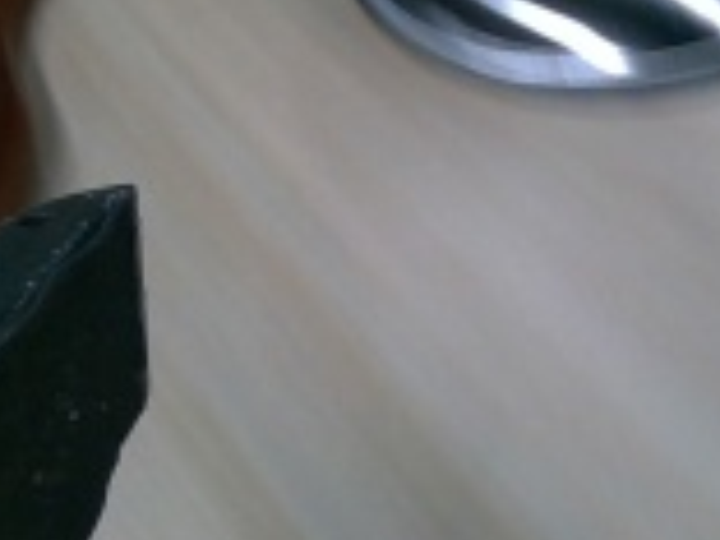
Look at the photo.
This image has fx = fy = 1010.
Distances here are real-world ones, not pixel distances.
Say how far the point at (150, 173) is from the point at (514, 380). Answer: I'd say 9.8 cm.
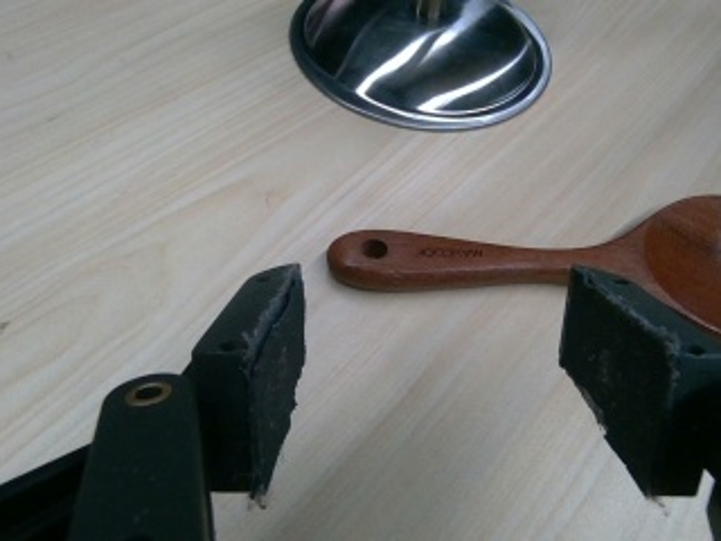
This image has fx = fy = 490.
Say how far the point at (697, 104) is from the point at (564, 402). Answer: I'd say 20.7 cm.
